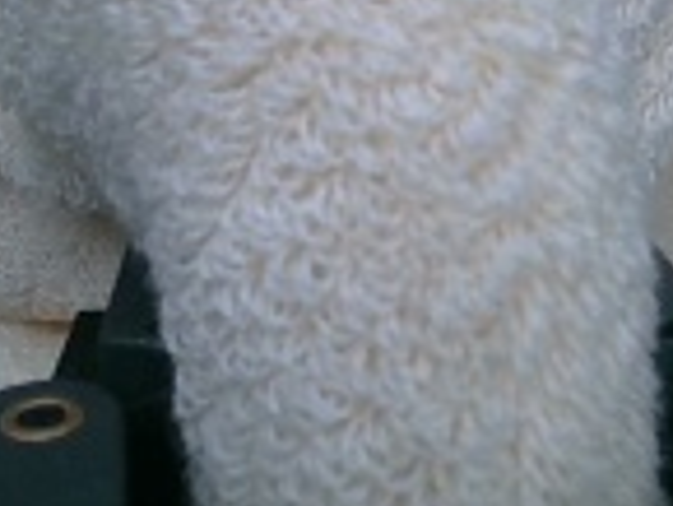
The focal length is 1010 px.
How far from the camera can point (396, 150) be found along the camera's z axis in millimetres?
64

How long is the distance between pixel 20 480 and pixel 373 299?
2.6 cm

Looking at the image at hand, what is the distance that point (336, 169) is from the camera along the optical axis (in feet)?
0.210

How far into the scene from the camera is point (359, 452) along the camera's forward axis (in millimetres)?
64

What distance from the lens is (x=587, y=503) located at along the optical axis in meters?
0.065

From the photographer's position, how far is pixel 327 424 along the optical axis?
6.5 centimetres

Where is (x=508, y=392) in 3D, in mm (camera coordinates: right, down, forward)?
(11, 9, 64)

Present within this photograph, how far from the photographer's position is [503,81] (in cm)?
6.4

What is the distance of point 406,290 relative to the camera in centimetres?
6.4

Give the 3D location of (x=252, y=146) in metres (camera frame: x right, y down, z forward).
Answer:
(-0.006, -0.007, 0.065)

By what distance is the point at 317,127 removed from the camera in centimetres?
6.4

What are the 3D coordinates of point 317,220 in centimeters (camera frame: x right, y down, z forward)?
(-0.1, -0.2, 6.4)

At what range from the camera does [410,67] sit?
0.064m
